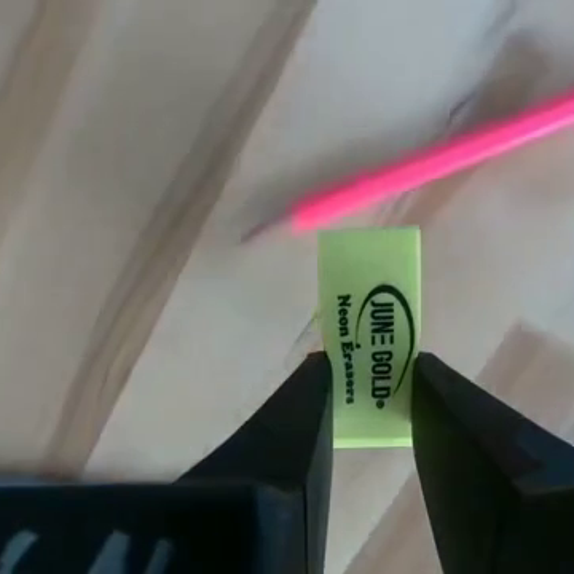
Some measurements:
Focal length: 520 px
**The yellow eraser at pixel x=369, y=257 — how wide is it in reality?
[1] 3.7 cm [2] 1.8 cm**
[2] 1.8 cm

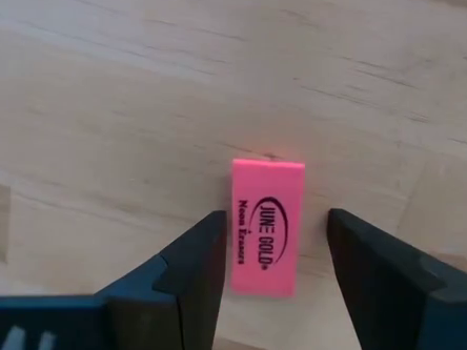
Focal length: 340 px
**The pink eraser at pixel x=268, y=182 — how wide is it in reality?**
1.8 cm

